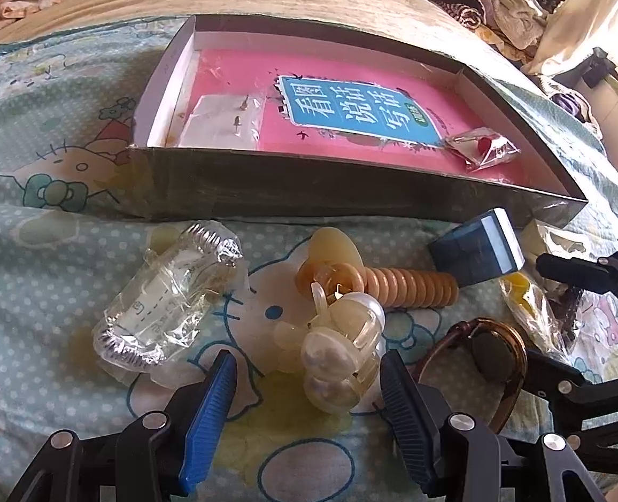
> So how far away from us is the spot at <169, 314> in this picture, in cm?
~10.6 centimetres
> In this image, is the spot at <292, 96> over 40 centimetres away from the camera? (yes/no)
no
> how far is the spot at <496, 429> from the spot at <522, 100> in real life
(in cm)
~55.9 centimetres
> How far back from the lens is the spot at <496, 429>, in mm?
~114 millimetres
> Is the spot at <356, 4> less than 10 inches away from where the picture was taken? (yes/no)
no
